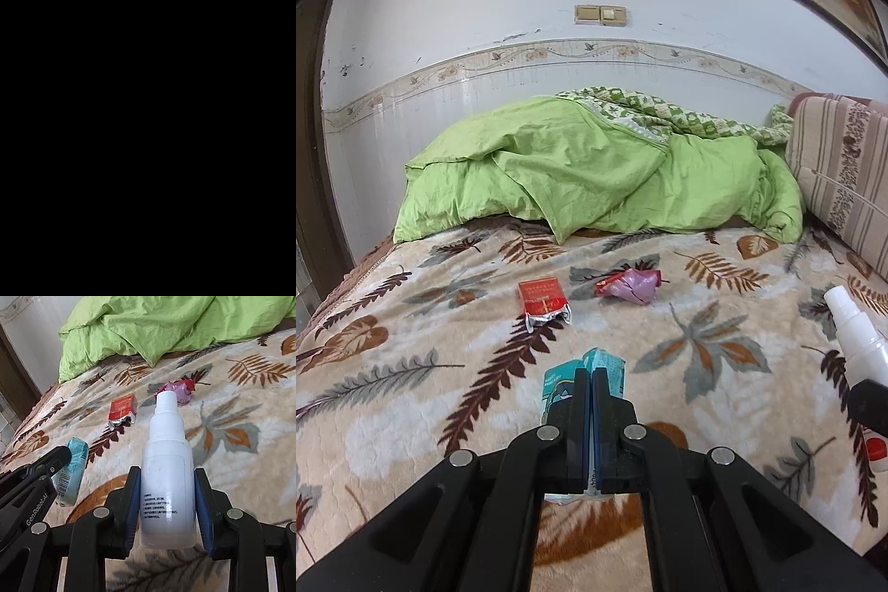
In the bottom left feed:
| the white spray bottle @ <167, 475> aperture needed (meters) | 0.028 |
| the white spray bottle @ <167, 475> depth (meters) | 0.104 |
